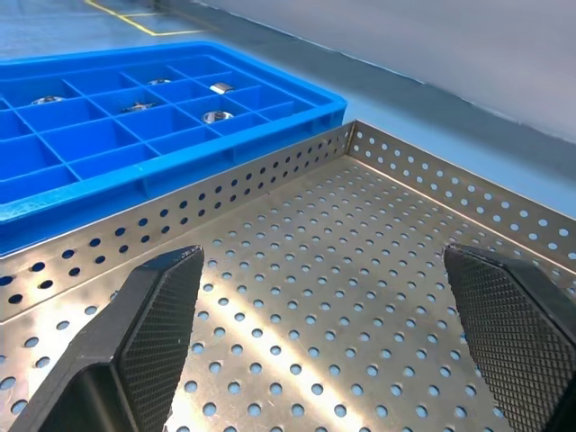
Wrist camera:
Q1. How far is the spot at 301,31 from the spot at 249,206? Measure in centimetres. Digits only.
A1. 66.5

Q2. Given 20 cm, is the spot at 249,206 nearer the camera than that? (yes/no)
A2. No.

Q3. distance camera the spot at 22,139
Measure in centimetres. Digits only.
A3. 28.1

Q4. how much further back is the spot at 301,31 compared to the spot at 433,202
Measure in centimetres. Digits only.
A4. 46.8

